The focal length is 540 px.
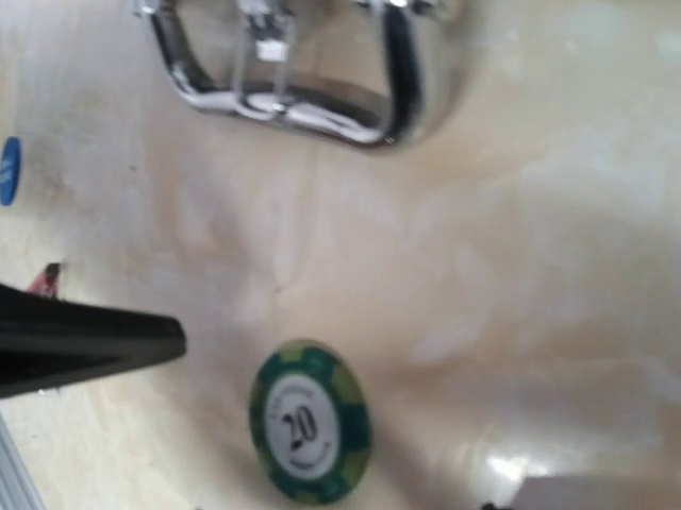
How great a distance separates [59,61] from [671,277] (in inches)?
12.51

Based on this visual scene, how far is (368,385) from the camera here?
12.0cm

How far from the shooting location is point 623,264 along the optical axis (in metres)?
0.083

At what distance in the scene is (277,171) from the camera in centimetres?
14.4

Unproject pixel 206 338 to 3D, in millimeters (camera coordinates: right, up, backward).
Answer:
(-40, -26, -164)

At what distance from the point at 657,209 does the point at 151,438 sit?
0.583 ft

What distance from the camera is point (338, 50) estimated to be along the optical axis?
130 millimetres

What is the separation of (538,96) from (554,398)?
2.16 inches

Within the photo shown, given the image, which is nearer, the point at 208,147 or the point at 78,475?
the point at 208,147

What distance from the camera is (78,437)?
0.241m

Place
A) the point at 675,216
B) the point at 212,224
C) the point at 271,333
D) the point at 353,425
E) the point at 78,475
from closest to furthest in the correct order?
the point at 675,216, the point at 353,425, the point at 271,333, the point at 212,224, the point at 78,475

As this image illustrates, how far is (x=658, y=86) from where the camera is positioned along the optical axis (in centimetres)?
8.0

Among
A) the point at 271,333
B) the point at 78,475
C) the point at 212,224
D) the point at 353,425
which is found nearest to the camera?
the point at 353,425

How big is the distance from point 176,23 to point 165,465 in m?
0.148

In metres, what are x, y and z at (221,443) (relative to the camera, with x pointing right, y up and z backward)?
(-0.034, -0.057, -0.158)

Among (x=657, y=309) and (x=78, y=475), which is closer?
(x=657, y=309)

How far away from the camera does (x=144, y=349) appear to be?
125 mm

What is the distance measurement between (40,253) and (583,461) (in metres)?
0.291

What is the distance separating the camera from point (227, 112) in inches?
5.68

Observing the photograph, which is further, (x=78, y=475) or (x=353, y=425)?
(x=78, y=475)

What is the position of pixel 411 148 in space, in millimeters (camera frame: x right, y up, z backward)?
(16, 23, -114)

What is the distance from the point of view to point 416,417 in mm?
110

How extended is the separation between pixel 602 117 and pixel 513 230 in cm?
2.6
